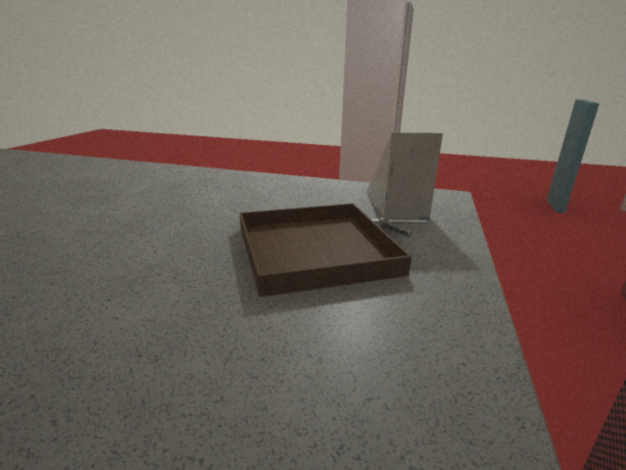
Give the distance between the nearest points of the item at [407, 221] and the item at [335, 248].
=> About 1.6 cm
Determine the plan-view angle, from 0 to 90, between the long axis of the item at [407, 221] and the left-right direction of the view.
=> About 0 degrees
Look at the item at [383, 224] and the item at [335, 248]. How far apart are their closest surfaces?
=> About 1.8 cm
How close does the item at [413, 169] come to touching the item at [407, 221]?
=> About 0.4 cm
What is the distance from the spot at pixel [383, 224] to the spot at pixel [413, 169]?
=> About 7.8 cm
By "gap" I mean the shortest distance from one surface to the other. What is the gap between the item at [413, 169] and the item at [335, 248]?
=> About 3.7 cm
